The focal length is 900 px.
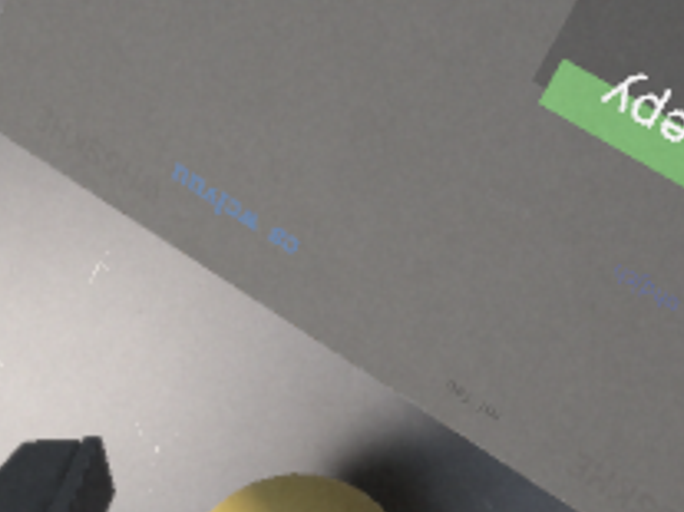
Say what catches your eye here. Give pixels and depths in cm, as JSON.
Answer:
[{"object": "box", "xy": [612, 80], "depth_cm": 16.8}]

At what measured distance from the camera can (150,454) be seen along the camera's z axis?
30.4 cm

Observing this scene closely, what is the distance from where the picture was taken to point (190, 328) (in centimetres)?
29.2

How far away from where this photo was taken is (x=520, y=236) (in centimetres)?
17.9

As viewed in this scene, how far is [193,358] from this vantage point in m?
0.29

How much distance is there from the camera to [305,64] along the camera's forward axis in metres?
0.19

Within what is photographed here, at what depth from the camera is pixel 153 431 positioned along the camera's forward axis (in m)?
0.30
